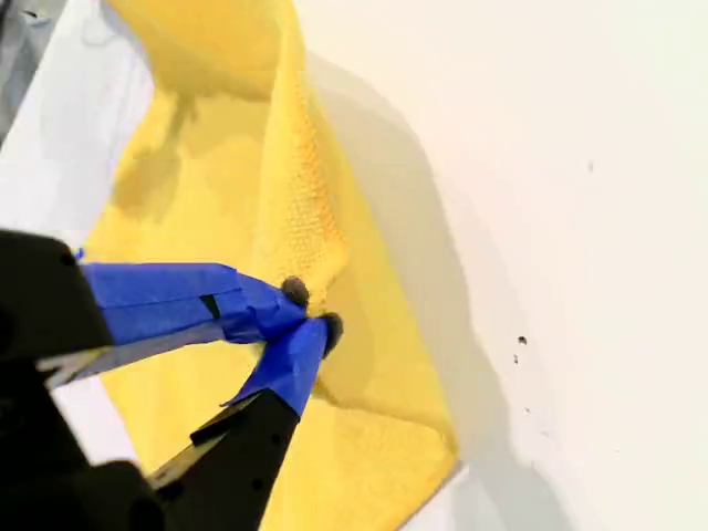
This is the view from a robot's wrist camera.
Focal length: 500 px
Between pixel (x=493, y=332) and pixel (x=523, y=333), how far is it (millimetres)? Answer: Best guess: 12 mm.
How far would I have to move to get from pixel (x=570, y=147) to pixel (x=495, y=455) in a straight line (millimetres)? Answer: It comes to 133 mm.
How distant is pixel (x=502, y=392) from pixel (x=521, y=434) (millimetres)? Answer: My estimate is 18 mm.
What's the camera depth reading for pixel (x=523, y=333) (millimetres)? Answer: It's roughly 211 mm from the lens.
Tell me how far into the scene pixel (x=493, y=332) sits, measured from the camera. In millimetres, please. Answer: It's about 216 mm away.
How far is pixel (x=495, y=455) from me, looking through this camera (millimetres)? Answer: The camera is 209 mm from pixel (x=495, y=455).
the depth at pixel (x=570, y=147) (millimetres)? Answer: Roughly 213 mm.
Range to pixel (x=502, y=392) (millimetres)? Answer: It's about 212 mm away.
